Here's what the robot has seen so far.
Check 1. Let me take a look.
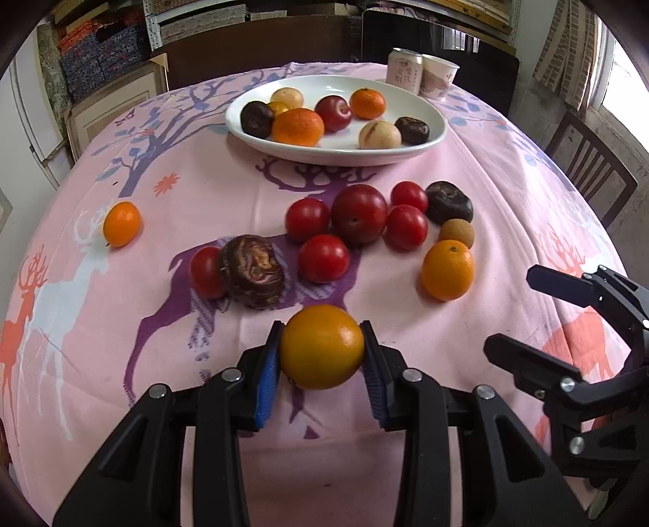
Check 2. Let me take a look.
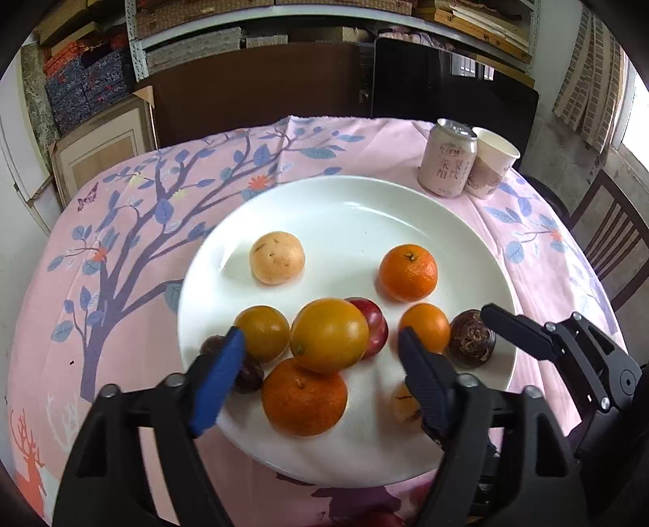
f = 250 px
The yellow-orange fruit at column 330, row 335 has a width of 3.6 cm.
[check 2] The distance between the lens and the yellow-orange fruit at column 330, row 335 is 10.3 cm.
